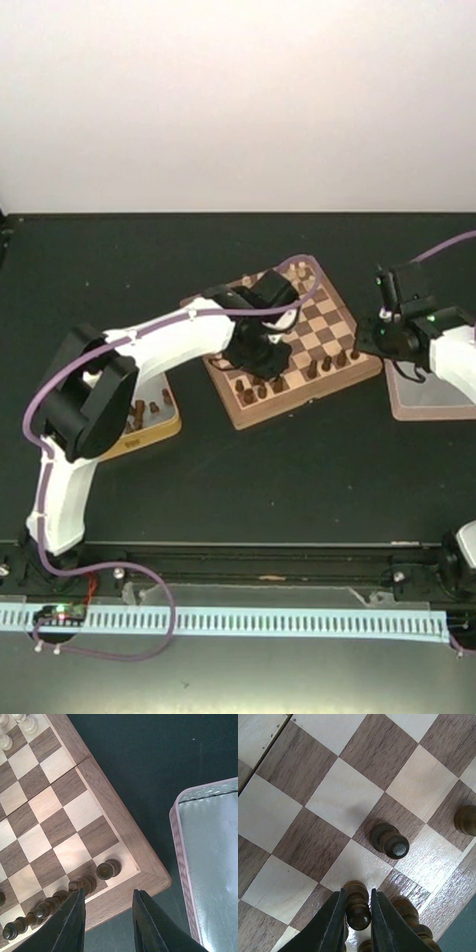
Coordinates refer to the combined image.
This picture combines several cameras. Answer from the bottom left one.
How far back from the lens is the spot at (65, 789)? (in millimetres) approx. 192 mm
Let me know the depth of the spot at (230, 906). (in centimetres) approx. 18.0 cm
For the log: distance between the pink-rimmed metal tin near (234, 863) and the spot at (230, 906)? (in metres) approx. 0.038 m
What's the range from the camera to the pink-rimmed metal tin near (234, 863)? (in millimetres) approx. 183 mm
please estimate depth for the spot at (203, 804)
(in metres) approx. 0.191 m
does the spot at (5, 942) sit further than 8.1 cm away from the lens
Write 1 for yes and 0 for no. 1
